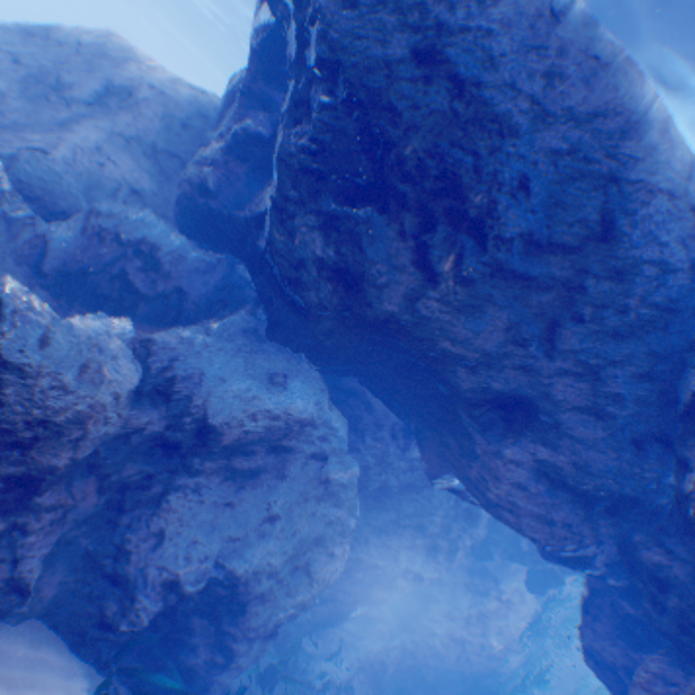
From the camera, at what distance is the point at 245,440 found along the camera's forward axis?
21.5ft

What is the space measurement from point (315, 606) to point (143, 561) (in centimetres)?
488

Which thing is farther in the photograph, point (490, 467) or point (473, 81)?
point (490, 467)

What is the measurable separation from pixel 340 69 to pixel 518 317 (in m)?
2.70

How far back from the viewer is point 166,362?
619 cm

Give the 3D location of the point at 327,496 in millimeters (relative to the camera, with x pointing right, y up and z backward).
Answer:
(-272, -1848, -7510)

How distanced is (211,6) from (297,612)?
34395mm

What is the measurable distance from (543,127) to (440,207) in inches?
39.5

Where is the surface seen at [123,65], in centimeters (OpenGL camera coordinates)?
(-305, 377, -854)

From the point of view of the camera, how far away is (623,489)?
6297mm

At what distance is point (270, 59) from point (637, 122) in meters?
4.04

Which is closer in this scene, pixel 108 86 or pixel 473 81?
pixel 473 81

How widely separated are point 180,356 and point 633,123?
4.57 meters

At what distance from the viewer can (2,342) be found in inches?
175

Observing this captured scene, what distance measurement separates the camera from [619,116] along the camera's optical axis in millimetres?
5488

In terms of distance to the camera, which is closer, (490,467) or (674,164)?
(674,164)

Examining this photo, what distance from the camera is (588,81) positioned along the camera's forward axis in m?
5.40

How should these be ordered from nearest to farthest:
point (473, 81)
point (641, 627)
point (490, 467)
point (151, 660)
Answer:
1. point (473, 81)
2. point (490, 467)
3. point (151, 660)
4. point (641, 627)

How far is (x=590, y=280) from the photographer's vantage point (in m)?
5.70

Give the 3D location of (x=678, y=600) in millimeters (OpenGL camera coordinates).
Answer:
(3194, -2486, -6176)

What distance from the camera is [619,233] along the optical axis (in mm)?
5546

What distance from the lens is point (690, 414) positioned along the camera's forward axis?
5.70 meters

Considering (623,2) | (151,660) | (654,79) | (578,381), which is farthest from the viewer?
(654,79)
